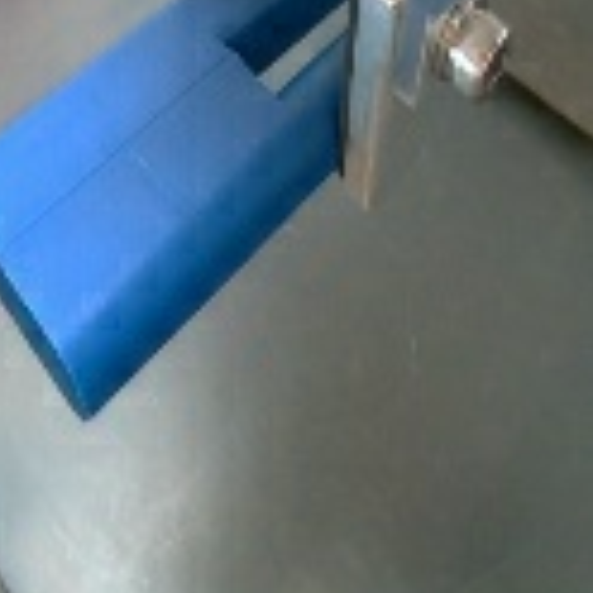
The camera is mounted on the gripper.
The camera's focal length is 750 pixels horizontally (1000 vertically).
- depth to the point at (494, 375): 0.23 meters
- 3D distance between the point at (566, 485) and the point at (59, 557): 0.14 meters
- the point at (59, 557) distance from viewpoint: 0.21 meters
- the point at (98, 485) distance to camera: 0.22 meters
